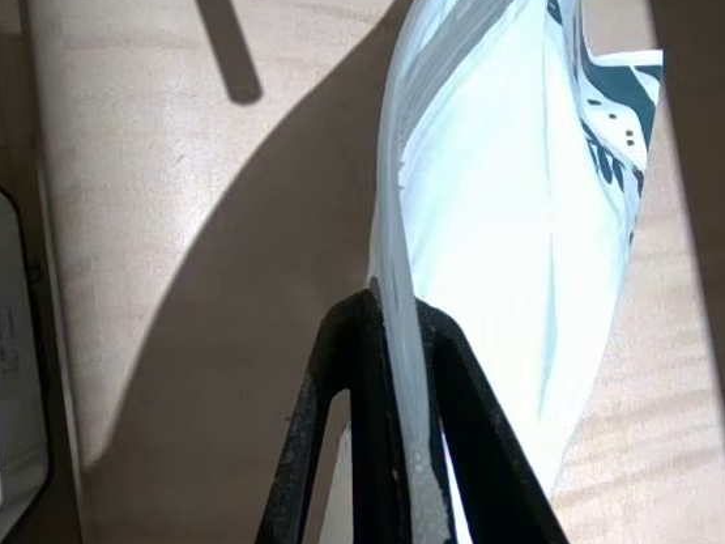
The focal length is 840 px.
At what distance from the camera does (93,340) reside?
0.234 metres

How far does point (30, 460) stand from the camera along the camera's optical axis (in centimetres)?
66.5

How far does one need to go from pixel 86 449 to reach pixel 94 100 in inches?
3.92

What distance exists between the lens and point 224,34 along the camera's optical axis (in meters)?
0.253

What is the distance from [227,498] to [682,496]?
0.513ft

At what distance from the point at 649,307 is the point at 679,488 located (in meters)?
0.062

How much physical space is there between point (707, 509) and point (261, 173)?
18.7cm

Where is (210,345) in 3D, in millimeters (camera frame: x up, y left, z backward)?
(-21, 42, -232)

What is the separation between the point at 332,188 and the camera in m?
0.255

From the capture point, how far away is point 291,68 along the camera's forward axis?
25.9 cm

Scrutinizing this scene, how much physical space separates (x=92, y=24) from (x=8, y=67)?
81.0 centimetres

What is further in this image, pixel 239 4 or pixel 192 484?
pixel 239 4

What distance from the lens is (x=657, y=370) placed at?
0.290 m

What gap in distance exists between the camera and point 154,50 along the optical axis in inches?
9.64

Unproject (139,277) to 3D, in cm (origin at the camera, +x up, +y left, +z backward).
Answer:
(-0.2, 6.2, -23.2)

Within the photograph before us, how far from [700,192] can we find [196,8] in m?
0.188

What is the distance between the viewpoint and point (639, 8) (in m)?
0.319

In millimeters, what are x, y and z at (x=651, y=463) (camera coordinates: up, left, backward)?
(-64, -96, -281)

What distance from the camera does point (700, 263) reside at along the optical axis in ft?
1.007
